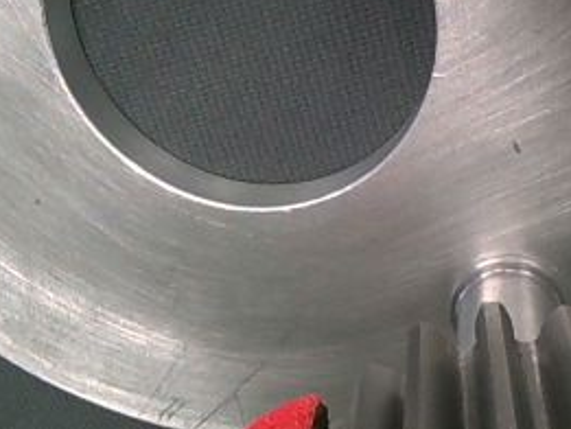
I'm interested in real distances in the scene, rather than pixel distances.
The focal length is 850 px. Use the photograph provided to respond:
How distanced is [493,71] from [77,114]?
5.6 centimetres

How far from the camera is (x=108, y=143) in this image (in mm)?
120

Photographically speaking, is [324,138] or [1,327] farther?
[1,327]

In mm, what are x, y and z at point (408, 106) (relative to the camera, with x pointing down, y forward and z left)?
(-15, 113, -17)

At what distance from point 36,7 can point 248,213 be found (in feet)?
0.123

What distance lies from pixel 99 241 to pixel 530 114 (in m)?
0.064

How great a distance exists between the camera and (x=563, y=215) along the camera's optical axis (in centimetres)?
11.2

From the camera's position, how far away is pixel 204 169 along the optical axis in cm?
12.5

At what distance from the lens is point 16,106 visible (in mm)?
120

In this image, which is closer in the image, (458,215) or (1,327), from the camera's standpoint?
(458,215)

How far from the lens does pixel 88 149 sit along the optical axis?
0.121 metres

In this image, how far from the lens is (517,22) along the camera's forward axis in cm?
10.1

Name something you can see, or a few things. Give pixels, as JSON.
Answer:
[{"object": "carrier pin", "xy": [506, 290]}]

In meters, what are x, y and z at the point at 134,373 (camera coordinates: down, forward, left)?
(0.025, 0.138, 0.023)

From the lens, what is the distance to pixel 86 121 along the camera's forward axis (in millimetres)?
119

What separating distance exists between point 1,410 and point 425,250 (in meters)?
0.084

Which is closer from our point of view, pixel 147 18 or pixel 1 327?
pixel 147 18

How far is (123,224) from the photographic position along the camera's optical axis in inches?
4.94
